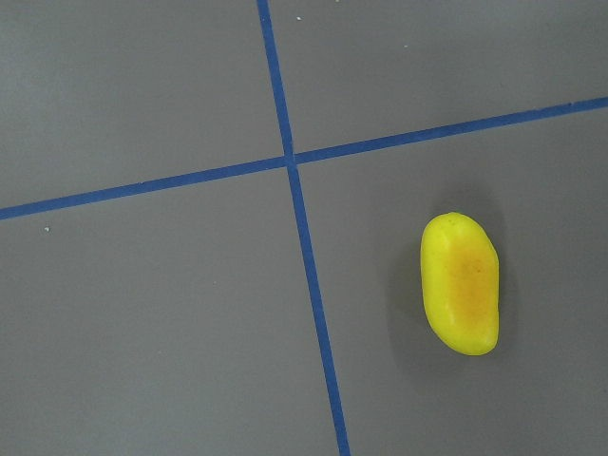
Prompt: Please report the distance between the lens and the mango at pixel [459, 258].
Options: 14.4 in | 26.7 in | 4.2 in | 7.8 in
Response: 14.4 in

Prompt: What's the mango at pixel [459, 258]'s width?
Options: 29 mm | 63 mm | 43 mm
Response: 63 mm

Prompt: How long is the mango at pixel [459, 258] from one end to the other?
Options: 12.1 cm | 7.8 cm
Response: 12.1 cm

